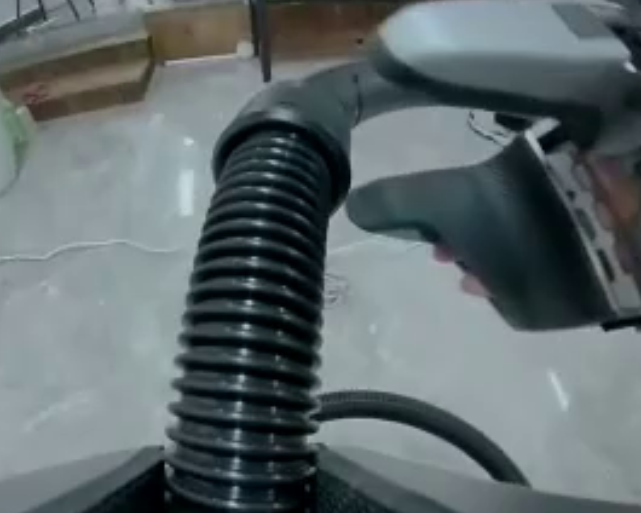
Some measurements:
- further back: pixel column 170, row 257 or pixel column 78, row 405: pixel column 170, row 257
- direct distance pixel column 451, row 296–pixel column 78, row 405: 76 cm
- distance from camera to pixel column 197, row 3: 160 cm
- sensor-to-pixel column 163, row 173 distance: 101 cm
- depth at pixel column 342, row 373: 63 cm
